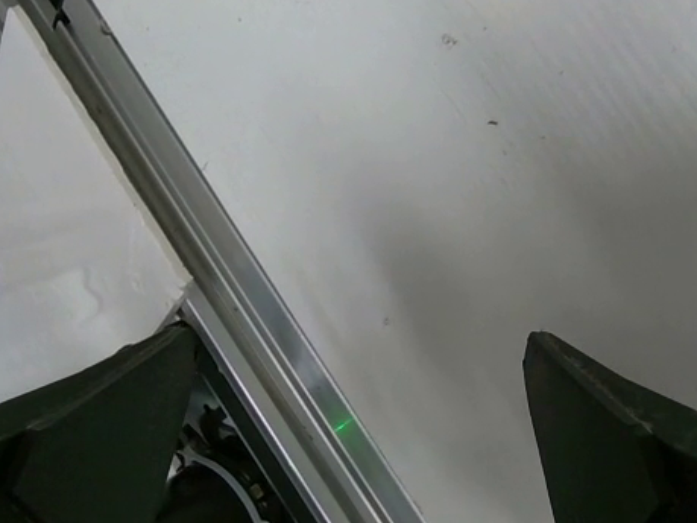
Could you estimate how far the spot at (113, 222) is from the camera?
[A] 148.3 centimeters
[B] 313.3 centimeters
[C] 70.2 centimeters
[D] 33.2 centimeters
[D]

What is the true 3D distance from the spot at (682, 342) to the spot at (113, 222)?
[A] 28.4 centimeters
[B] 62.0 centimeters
[A]

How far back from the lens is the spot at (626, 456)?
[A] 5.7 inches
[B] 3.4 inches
[B]

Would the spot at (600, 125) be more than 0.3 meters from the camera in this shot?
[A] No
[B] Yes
[A]

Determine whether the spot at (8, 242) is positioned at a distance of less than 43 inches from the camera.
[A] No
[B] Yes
[B]

